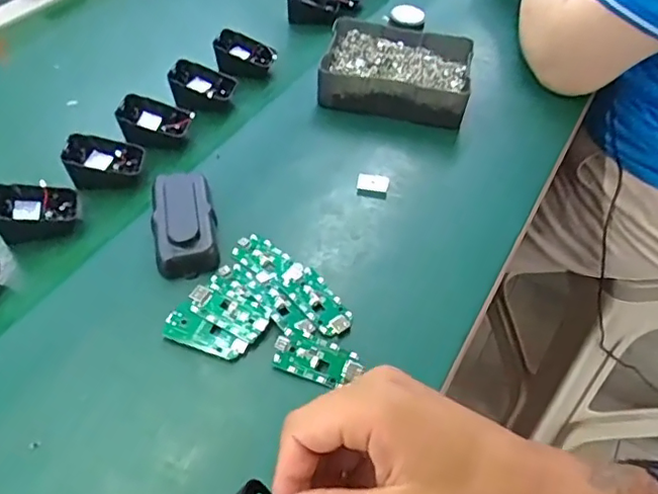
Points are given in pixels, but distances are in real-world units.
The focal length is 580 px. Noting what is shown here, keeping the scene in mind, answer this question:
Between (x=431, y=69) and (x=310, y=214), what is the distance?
0.242 metres

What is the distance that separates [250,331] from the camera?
17.08 inches

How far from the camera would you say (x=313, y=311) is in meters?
0.450

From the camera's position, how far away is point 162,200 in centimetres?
49.1

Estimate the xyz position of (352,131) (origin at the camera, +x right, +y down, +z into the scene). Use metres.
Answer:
(0.025, -0.124, 0.618)

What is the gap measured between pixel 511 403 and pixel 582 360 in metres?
0.257

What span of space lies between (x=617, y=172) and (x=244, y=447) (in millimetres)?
595

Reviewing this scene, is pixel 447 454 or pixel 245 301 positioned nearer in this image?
pixel 447 454

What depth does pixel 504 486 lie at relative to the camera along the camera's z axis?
0.764 ft

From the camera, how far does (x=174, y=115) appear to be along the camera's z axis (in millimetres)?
598

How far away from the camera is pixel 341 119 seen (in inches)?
24.76

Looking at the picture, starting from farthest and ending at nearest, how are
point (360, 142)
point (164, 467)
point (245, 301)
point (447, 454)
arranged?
point (360, 142) → point (245, 301) → point (164, 467) → point (447, 454)

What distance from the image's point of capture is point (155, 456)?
1.238 feet

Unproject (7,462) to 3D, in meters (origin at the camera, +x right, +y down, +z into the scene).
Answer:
(-0.205, 0.137, 0.371)

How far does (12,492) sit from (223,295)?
187 mm

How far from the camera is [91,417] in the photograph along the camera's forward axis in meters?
0.391

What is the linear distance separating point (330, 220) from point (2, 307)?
28.2cm

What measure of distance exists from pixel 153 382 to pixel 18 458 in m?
0.093

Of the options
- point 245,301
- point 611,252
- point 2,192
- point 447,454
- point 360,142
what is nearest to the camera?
point 447,454

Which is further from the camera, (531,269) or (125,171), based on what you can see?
(531,269)

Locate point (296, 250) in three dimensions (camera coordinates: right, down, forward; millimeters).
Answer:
(-28, 3, 498)

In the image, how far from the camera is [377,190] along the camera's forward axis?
55.2 centimetres

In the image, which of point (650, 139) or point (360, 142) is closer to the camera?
point (360, 142)
